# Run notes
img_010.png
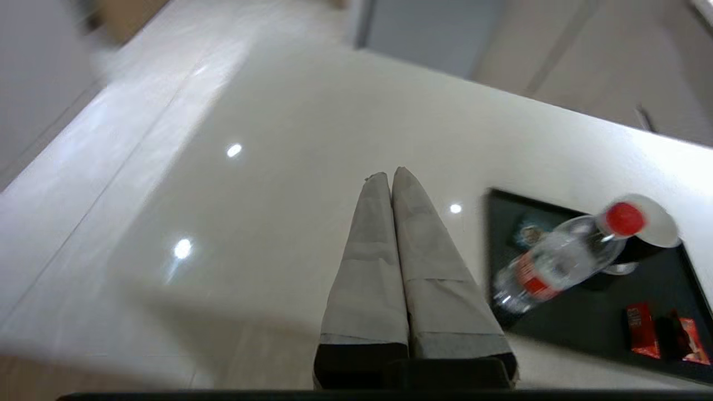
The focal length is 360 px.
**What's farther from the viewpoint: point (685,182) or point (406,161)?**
point (685,182)

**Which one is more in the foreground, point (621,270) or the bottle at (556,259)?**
the bottle at (556,259)

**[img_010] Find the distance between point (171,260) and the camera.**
0.444 m

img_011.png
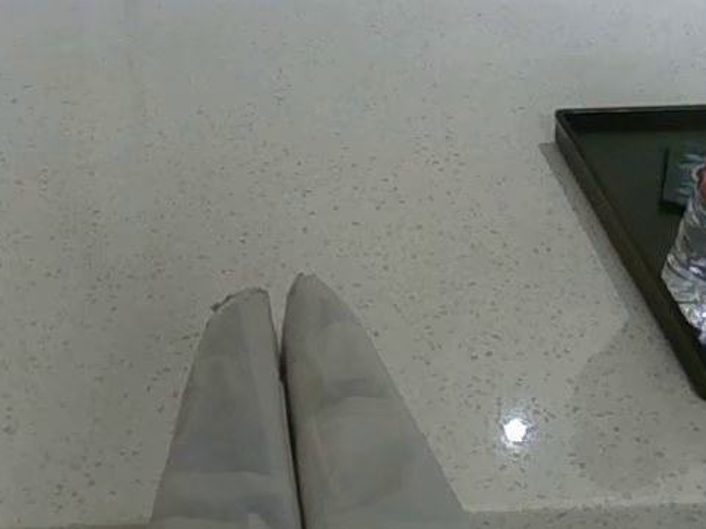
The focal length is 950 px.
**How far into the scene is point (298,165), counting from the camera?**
0.592 m

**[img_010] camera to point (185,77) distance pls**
1.802 m

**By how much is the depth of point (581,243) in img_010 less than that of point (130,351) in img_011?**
0.062 m

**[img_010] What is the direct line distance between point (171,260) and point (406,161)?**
0.387 m

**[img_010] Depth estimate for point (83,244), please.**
1.300 m

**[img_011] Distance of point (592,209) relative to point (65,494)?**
0.343 m

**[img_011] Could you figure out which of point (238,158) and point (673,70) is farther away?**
point (673,70)

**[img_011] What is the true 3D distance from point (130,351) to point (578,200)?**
0.279 m

